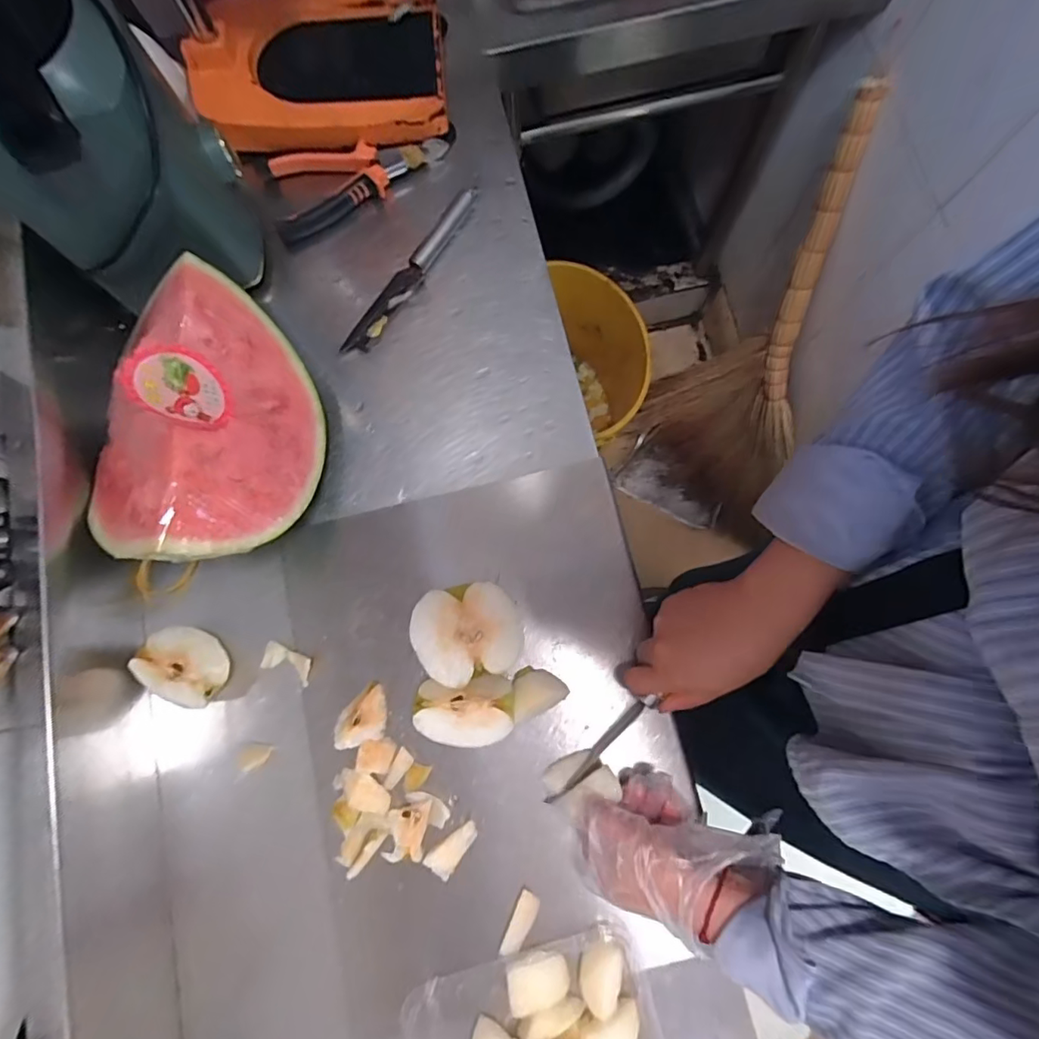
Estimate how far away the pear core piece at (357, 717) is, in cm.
43.7
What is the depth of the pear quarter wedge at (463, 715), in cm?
42.7
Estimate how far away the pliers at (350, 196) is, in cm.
54.2
